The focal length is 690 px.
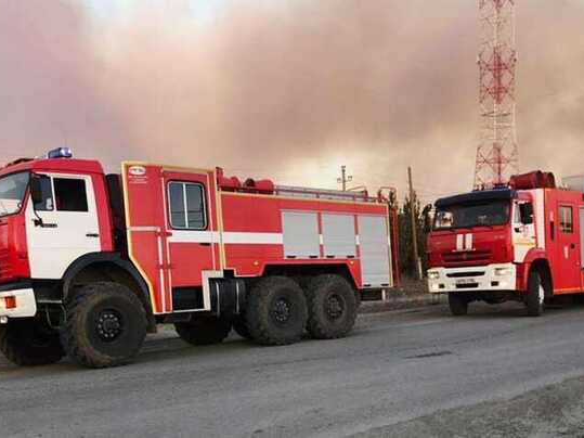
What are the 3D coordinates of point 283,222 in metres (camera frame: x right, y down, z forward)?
(-0.16, 0.07, 12.77)

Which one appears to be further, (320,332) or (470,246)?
(470,246)

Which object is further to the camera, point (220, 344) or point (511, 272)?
point (511, 272)

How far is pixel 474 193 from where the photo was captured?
57.1 ft

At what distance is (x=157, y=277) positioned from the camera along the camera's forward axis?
35.2 ft

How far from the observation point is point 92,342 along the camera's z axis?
31.8 ft

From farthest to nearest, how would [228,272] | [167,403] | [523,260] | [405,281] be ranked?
[405,281], [523,260], [228,272], [167,403]

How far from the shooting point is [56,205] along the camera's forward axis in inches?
393

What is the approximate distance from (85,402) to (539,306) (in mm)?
12442

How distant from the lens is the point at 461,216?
17.5 meters

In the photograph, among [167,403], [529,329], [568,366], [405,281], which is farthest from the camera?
[405,281]

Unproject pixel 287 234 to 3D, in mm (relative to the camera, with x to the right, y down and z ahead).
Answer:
(-82, 293, 12792)

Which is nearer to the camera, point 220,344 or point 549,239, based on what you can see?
point 220,344

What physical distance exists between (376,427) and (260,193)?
709cm

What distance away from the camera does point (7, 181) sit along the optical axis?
397 inches

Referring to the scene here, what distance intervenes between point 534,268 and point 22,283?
12.5 meters

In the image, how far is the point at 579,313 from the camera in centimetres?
1766

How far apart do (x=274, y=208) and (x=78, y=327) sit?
449 cm

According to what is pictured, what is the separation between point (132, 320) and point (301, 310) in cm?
366

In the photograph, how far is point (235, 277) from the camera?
1196cm

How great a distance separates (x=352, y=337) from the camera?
13486 millimetres

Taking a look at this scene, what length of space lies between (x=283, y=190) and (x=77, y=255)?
14.6 feet

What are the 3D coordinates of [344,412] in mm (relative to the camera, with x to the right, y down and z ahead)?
(503, 1872, 6662)
